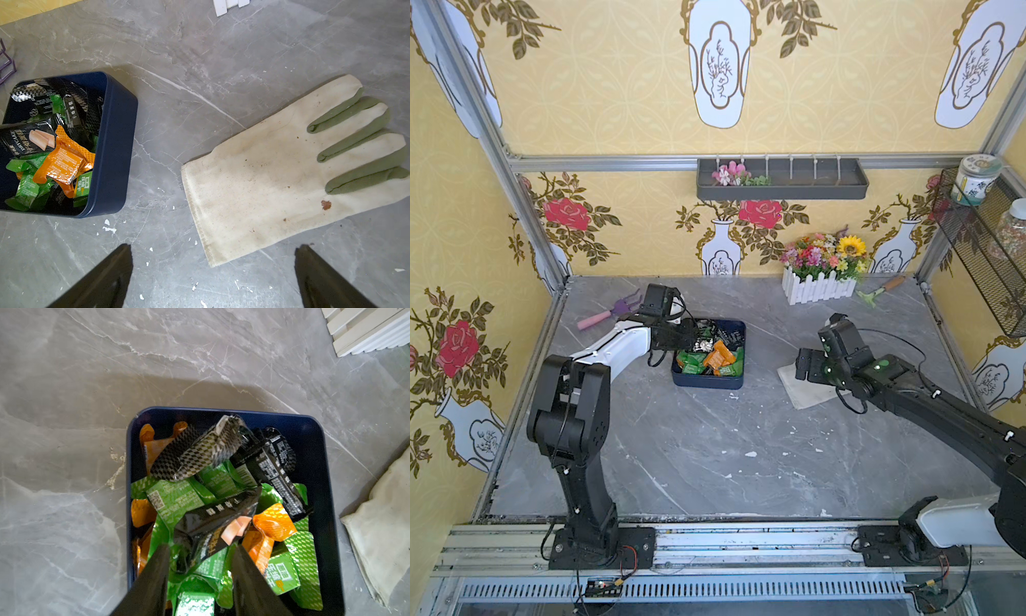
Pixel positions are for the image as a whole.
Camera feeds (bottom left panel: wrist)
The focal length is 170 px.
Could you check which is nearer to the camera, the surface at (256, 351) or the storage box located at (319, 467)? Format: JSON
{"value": "storage box located at (319, 467)"}
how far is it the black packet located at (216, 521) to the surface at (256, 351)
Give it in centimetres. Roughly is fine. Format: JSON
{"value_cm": 22}
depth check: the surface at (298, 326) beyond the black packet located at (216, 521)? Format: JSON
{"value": true}
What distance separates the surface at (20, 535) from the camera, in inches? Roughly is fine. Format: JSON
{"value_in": 5}
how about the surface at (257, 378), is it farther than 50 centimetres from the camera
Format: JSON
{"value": false}
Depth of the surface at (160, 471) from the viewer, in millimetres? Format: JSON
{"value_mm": 137}
